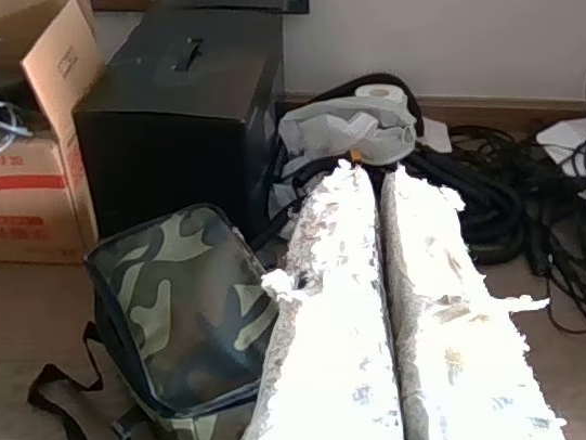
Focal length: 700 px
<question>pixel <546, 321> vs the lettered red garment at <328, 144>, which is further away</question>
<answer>Not in this picture.</answer>
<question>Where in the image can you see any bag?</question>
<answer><184, 321></answer>
